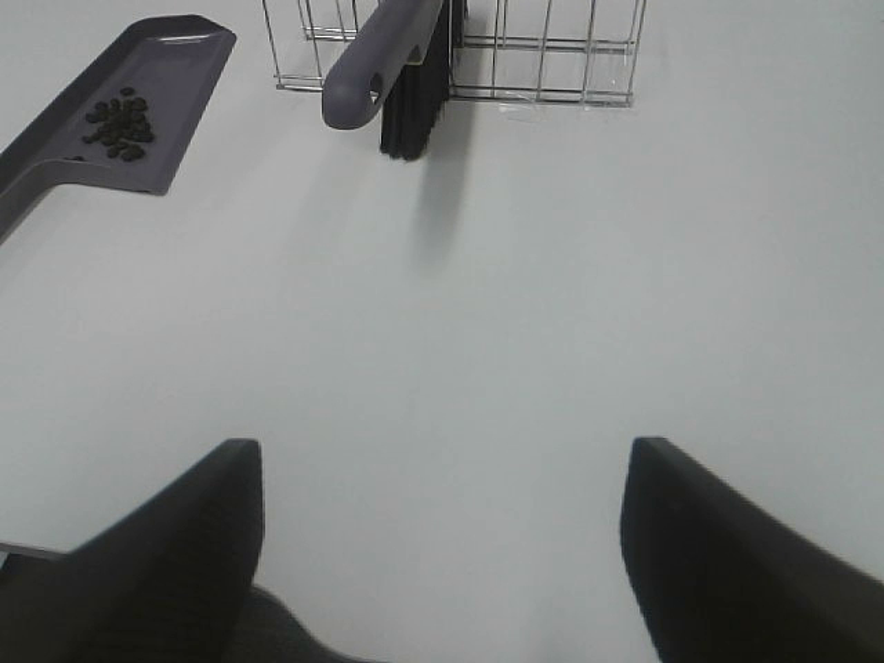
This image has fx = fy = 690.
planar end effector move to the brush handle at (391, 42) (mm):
22 left, 72 up
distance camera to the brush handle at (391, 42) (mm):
393
